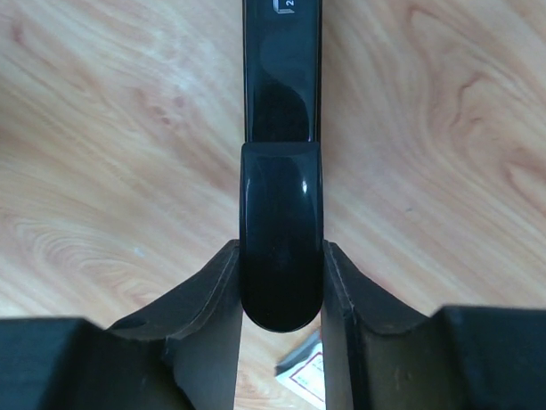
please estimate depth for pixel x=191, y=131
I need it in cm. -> It's 18.4 cm away.
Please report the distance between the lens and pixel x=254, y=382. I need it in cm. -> Approximately 23.7 cm.
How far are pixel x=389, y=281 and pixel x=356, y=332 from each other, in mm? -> About 143 mm, straight-line.
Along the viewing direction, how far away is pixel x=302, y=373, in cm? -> It's 21.8 cm away.
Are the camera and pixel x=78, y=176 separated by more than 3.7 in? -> Yes.
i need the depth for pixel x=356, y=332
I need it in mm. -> The camera is 71 mm from pixel x=356, y=332.
